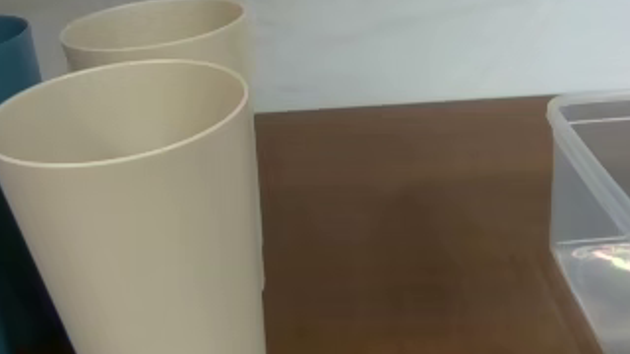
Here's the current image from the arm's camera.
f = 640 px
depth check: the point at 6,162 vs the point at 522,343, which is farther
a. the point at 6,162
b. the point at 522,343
b. the point at 522,343
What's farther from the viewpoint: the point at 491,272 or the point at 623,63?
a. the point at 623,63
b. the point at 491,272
a. the point at 623,63
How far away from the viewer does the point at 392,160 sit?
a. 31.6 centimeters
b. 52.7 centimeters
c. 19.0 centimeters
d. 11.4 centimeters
b. 52.7 centimeters
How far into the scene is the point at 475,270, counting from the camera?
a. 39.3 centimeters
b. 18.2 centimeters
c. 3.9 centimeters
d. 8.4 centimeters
a. 39.3 centimeters
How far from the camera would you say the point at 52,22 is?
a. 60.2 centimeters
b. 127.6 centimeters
a. 60.2 centimeters
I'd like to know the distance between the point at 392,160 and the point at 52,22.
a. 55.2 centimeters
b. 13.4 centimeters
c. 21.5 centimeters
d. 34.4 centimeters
d. 34.4 centimeters
